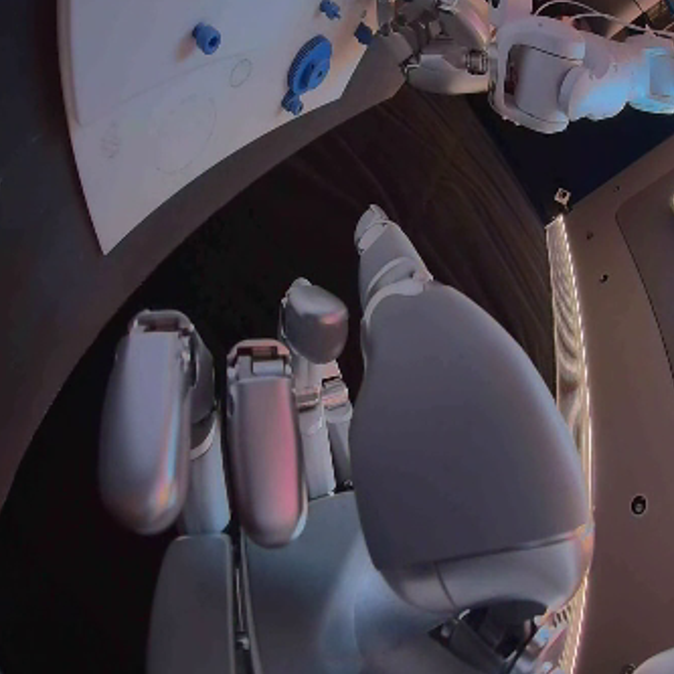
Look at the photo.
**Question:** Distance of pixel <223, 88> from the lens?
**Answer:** I'd say 7.2 in.

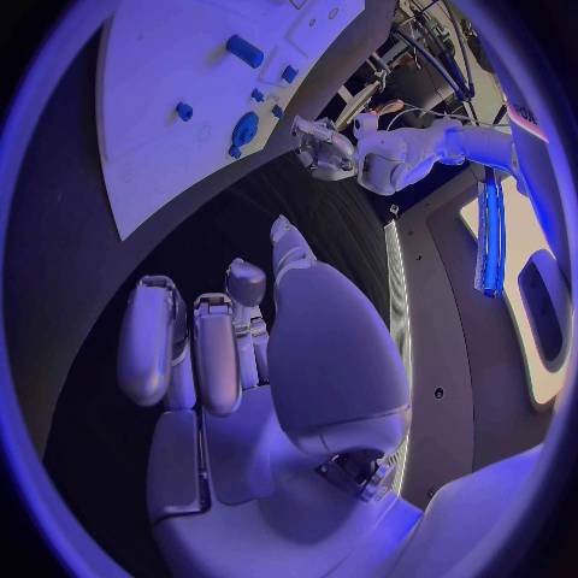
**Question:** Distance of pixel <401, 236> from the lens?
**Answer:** I'd say 83.4 in.

